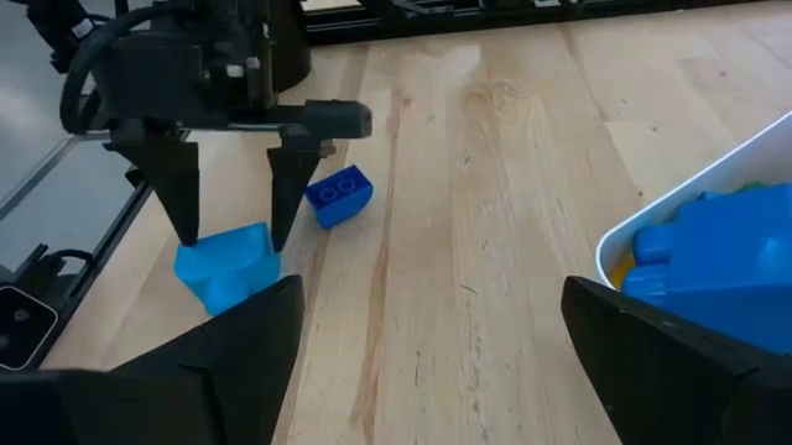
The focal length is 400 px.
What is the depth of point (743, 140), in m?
0.322
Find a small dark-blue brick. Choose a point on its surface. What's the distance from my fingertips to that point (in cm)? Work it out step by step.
Where the fingertips would meet: pixel (437, 293), depth ≈ 10.9 cm
Small dark-blue brick: pixel (337, 195), depth ≈ 30.7 cm
Ahead = object depth - fingertip depth = 30.7 - 10.9 = 19.8 cm
Right of the fingertips ≈ -5.7 cm
Down from the fingertips ≈ -4.1 cm
Straight-line distance = sqrt(ahead^2 + right^2 + down^2) = sqrt(19.8^2 + (-5.7)^2 + (-4.1)^2) = 21.0 cm
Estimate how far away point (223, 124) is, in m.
0.238
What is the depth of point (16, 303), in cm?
25.6
